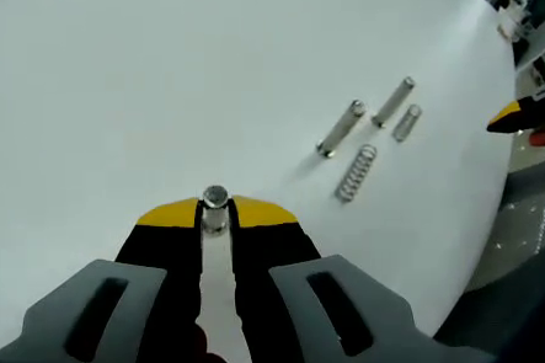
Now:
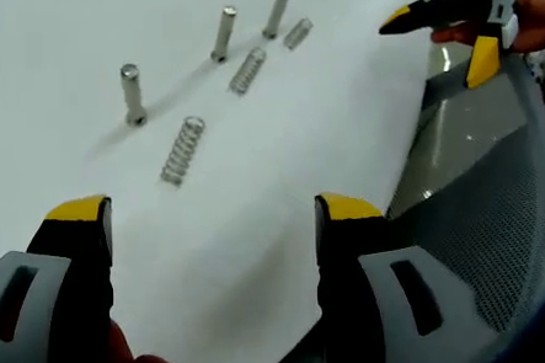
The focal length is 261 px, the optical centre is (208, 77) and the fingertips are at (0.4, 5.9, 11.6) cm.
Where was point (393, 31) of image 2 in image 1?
[500, 130]
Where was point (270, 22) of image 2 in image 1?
[383, 109]
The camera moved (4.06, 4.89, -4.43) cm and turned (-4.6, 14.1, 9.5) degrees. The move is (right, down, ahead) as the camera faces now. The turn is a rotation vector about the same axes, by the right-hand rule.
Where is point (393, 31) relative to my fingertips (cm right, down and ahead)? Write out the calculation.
Same point in image 1: (500, 130)
Lens distortion: too large to triangulate
Depth by eye ≈ 23.8 cm
Right of the camera ≈ 20.9 cm
Down from the camera ≈ -5.2 cm
Offset = (right, down, depth) - fingertips = (20.9, -5.2, 23.8) - (0.4, 5.9, 11.6) = (20.5, -11.1, 12.2) cm
Would the fingertips close on that exact spot? no
